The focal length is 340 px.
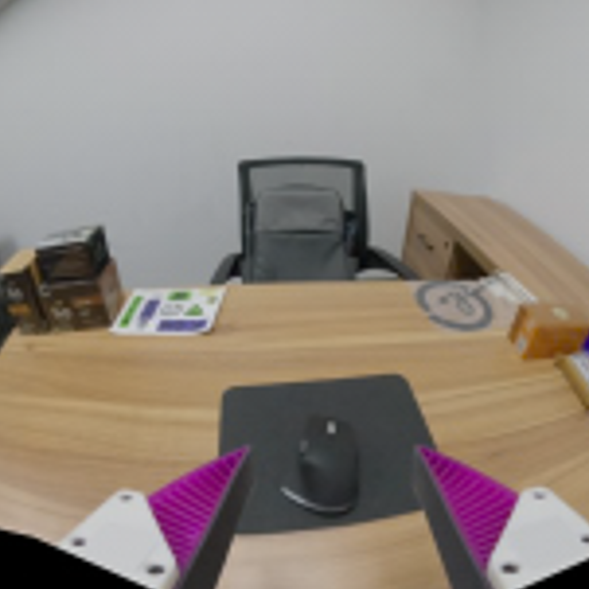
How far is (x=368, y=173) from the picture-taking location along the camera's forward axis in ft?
5.388

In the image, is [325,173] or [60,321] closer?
[60,321]

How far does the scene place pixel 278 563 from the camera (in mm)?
248

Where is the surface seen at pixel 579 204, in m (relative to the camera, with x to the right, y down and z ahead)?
(0.995, -0.359, 0.868)

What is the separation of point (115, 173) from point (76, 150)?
31.8cm

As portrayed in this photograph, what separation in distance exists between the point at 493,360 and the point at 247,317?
0.420 metres

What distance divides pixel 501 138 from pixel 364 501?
1.681 metres

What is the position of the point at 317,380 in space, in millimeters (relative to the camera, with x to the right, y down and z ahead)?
(31, 117, 456)

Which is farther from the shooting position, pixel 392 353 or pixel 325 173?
pixel 325 173

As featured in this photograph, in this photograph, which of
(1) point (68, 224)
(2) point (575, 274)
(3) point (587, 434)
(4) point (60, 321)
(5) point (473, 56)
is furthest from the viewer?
(1) point (68, 224)

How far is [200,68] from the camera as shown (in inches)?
51.98

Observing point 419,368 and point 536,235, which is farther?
point 536,235

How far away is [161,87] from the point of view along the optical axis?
134.9 cm

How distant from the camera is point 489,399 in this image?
0.414 m

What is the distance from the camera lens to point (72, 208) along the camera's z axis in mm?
1614

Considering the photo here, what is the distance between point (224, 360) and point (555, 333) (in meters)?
0.546

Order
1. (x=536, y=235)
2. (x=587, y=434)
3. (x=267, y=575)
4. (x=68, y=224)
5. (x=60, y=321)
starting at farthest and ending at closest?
(x=68, y=224)
(x=536, y=235)
(x=60, y=321)
(x=587, y=434)
(x=267, y=575)

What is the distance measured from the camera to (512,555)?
5.3 centimetres

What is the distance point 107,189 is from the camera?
1592mm

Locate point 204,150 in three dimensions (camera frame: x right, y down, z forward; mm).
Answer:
(-457, -717, 1547)

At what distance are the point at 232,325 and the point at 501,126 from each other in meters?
1.575

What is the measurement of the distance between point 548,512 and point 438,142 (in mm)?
1832

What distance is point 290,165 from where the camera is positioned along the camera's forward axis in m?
1.085
